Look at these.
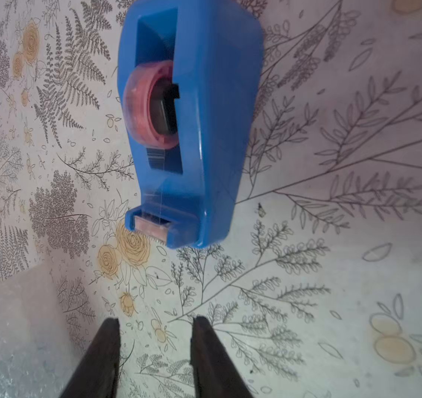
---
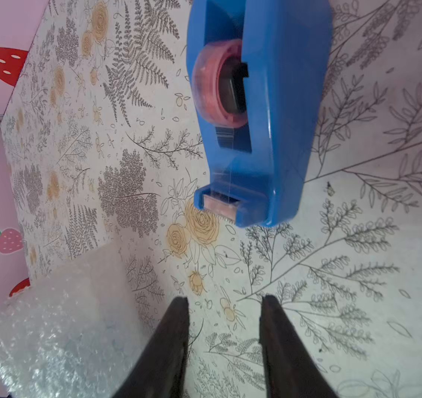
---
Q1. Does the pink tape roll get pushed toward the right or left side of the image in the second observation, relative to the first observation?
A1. right

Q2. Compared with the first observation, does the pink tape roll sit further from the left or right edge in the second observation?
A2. left

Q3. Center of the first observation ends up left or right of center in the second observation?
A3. right

